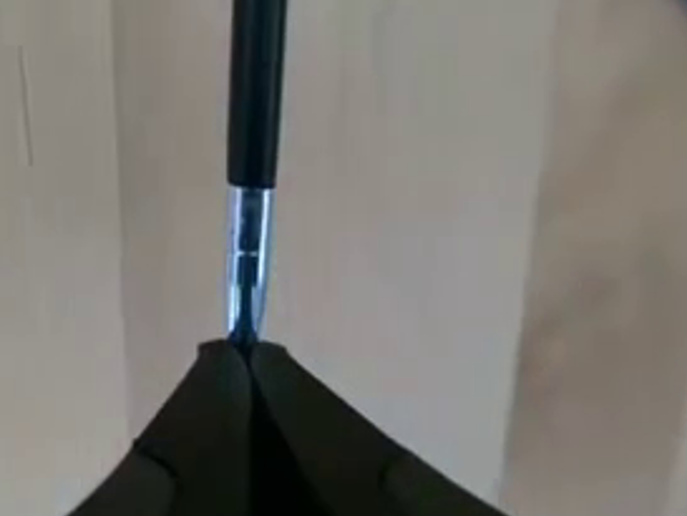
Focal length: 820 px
Question: Is the camera closer to the surface at <595, 79> than to the dark handle @ <255, 21>?
a: Yes
b: No
Answer: b

Question: What is the distance between the camera and the surface at <255, 114>?
a: 3.8 in
b: 2.6 in
Answer: a

Question: Tell me how far it is between the surface at <595, 79> and the dark handle @ <255, 21>.
a: 4.4 in
b: 8.9 in
c: 12.7 in
d: 6.3 in
Answer: a

Question: checking depth order, the surface at <192, 225> or the surface at <386, 388> nearer the camera?
a: the surface at <192, 225>
b: the surface at <386, 388>
Answer: a

Question: How far does the surface at <481, 154> lie from the point of view of this shot?
a: 2.2 in
b: 1.2 in
c: 7.3 in
d: 4.0 in
Answer: c

Question: How far is the surface at <182, 81> from me, looking through this camera?
a: 16.2 in
b: 25.8 in
c: 10.1 in
d: 6.3 in
Answer: d

